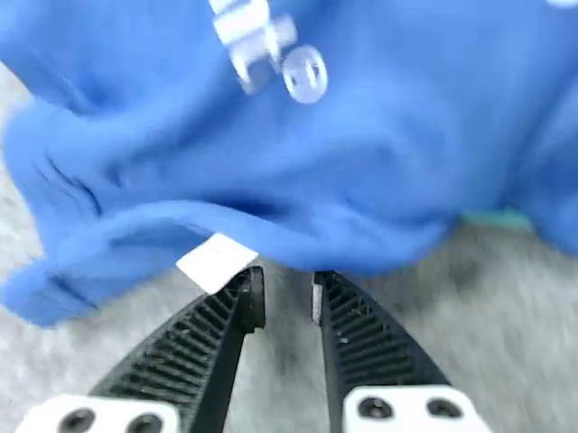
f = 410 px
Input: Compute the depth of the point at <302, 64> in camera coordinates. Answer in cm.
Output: about 11.4 cm
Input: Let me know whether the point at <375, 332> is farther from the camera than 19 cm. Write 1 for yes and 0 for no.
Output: 0
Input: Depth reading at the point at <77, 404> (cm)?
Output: about 7.3 cm
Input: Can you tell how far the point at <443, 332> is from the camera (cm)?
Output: about 16.2 cm
